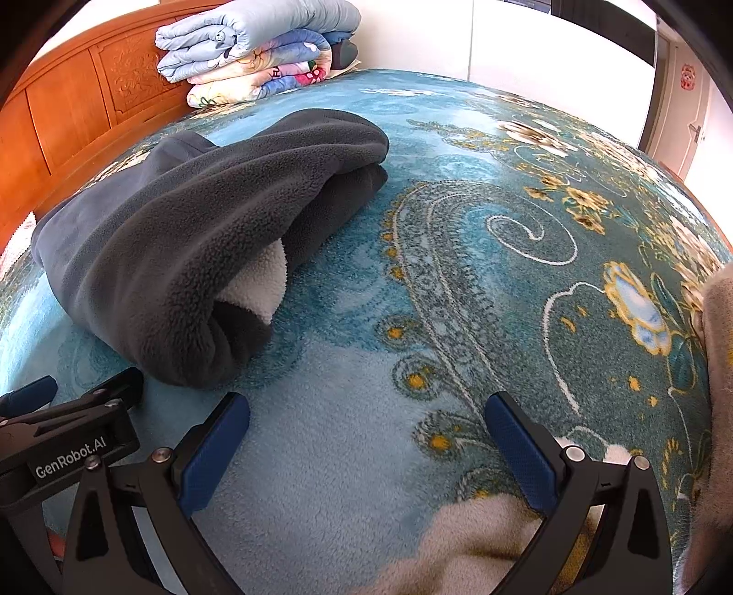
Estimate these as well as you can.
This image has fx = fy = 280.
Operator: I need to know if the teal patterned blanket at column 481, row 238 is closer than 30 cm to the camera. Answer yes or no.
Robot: yes
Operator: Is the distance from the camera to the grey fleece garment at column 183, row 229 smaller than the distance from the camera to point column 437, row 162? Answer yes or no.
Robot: yes
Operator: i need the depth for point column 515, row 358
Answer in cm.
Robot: 11.4 cm
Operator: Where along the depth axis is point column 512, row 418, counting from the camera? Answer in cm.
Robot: 8.1 cm
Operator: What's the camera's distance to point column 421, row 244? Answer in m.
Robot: 0.164 m
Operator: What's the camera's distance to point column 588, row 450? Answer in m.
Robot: 0.082 m
